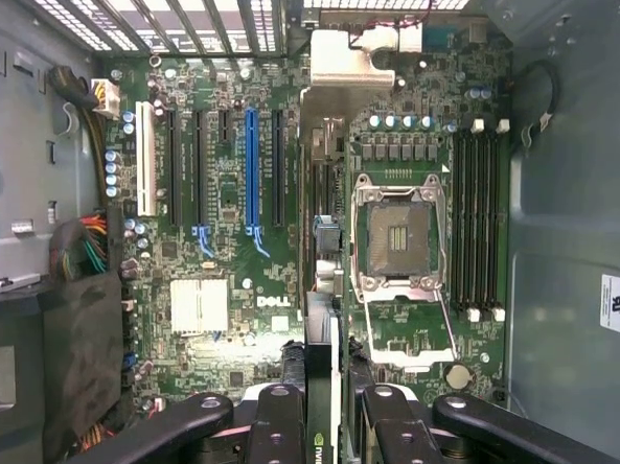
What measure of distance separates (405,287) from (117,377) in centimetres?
22.7

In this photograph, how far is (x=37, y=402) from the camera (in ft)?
0.686

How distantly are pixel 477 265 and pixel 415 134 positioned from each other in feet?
0.384

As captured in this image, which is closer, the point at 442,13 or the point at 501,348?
the point at 442,13

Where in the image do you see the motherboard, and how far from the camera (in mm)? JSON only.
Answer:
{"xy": [210, 292], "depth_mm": 324}

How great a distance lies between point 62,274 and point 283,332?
0.165 m

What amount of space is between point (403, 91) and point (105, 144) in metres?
0.238

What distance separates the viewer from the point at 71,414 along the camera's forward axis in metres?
0.238

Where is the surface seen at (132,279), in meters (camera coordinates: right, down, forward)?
(-0.141, 0.038, 0.323)

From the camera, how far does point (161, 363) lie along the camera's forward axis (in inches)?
12.96

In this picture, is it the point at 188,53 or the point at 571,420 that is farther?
the point at 188,53

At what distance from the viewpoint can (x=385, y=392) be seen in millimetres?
108

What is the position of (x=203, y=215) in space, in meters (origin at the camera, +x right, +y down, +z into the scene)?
(-0.084, -0.013, 0.324)

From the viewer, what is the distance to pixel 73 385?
23.8cm

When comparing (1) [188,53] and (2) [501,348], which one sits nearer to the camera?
(1) [188,53]

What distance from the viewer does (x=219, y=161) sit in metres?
0.323

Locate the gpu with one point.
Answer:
[321,374]

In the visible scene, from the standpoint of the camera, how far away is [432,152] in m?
0.327

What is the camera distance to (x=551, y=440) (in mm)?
85
